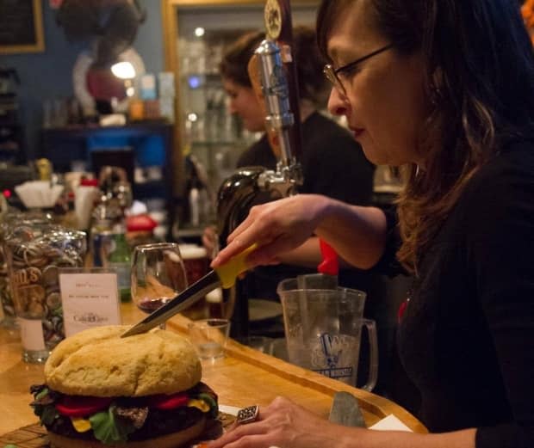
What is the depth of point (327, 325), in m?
1.403
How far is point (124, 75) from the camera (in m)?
5.207
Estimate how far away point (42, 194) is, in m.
2.971
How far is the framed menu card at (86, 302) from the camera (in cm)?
150.4
